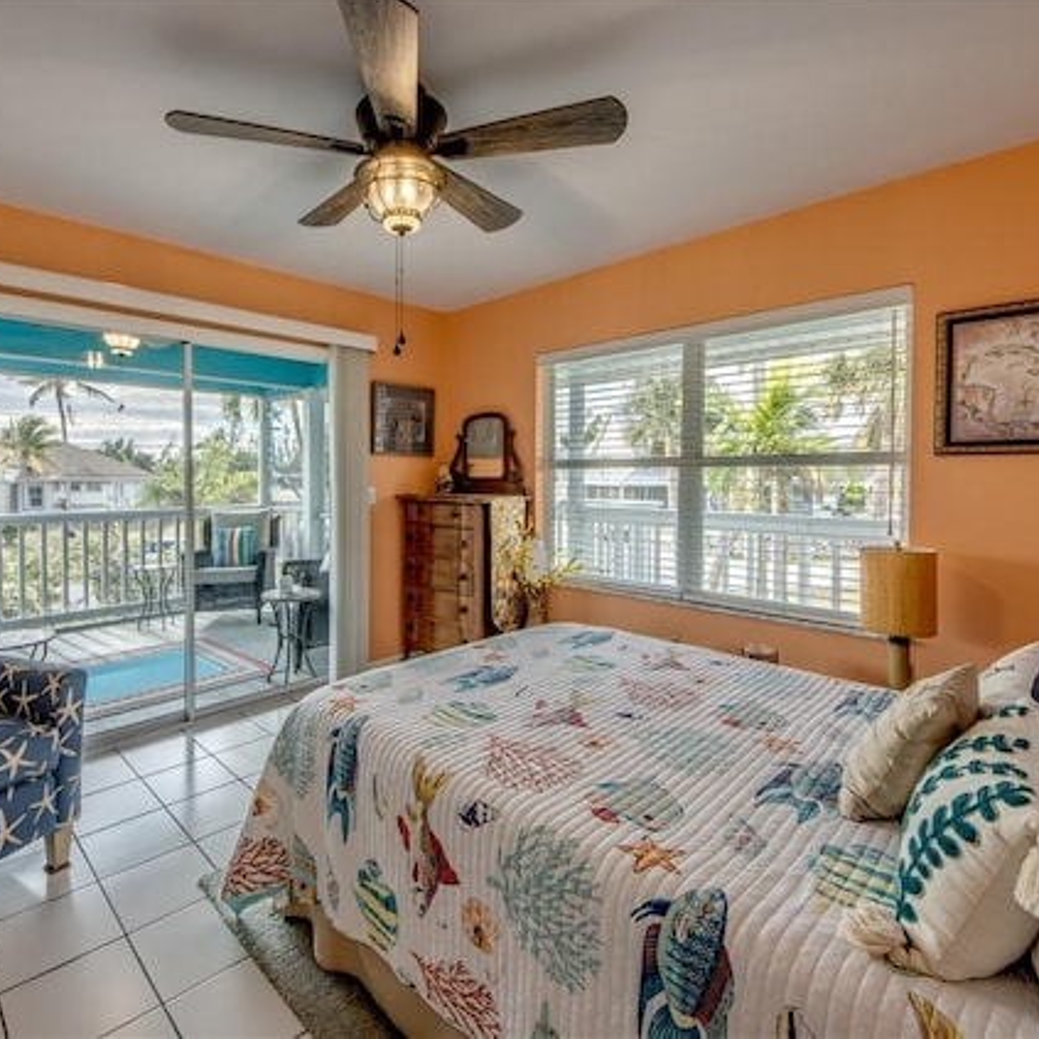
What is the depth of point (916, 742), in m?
1.221
